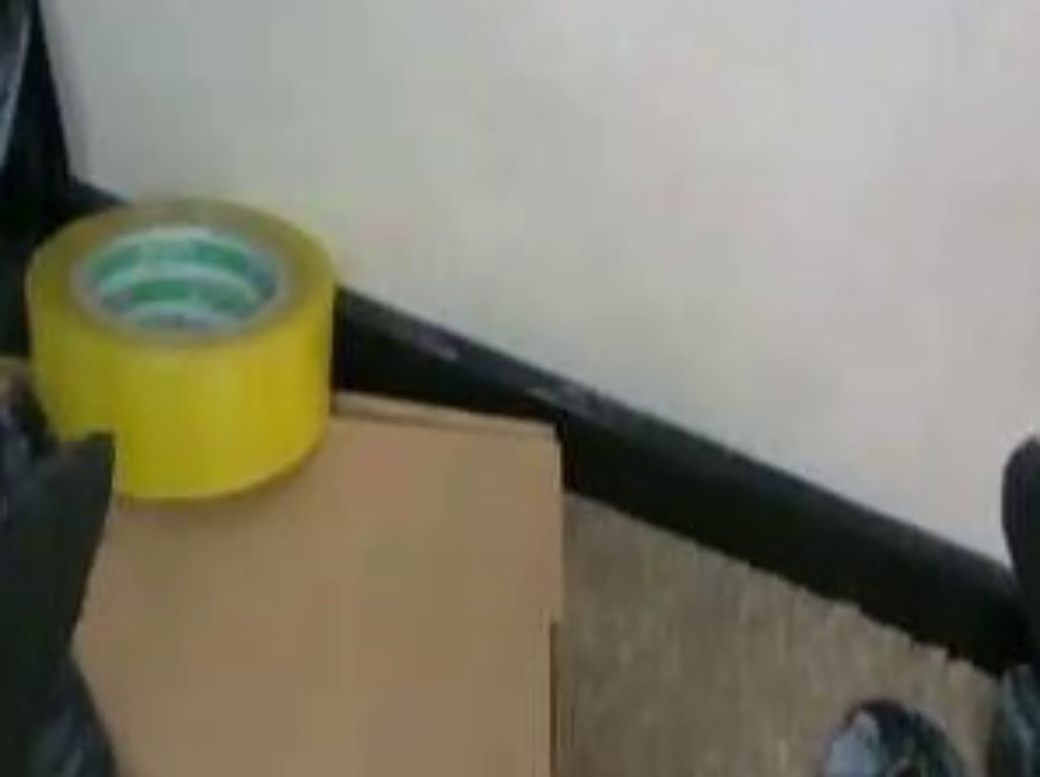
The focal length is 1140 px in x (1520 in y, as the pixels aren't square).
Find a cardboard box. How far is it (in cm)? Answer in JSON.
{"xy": [316, 652], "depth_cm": 43.0}
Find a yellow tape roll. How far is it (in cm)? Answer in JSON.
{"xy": [176, 313], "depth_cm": 45.5}
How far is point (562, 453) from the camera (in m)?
0.52
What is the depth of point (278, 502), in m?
0.46
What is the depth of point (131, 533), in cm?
44.2
